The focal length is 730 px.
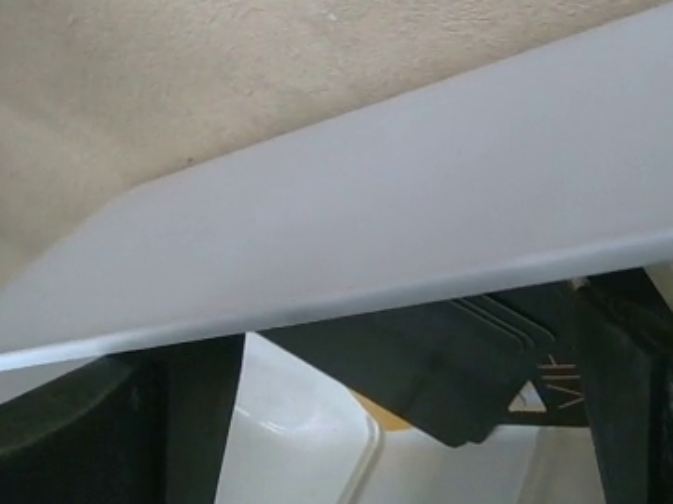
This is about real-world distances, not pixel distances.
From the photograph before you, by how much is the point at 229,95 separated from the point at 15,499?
0.12 metres

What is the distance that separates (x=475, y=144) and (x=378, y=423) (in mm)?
124

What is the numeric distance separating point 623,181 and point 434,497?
0.429 ft

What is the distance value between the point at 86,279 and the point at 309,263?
0.07m

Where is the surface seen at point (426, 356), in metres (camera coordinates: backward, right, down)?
(-0.185, 0.023, 0.026)

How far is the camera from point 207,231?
14.2 cm

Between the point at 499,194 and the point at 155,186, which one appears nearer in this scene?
the point at 499,194

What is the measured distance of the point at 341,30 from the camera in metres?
0.15

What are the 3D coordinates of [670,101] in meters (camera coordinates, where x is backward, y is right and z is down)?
(-0.092, 0.044, -0.020)

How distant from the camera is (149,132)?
195mm

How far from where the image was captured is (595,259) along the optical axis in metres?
0.07

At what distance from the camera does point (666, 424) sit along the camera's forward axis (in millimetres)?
94

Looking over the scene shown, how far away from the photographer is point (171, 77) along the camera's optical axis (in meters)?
0.18

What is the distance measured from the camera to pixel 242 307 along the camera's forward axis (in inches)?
4.02

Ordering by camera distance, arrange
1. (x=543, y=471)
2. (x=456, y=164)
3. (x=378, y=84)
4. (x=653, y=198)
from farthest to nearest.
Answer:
1. (x=543, y=471)
2. (x=378, y=84)
3. (x=456, y=164)
4. (x=653, y=198)

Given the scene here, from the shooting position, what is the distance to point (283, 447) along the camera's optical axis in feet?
0.75

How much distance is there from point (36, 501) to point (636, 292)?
117 millimetres

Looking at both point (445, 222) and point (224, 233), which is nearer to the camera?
point (445, 222)

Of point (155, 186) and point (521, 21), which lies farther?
point (155, 186)

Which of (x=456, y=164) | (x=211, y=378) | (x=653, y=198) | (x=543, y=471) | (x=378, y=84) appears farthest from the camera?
(x=543, y=471)

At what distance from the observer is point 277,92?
170 millimetres

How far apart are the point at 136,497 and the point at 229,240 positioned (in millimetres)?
47

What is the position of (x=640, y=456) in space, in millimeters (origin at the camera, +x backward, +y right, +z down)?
(-106, 45, 31)
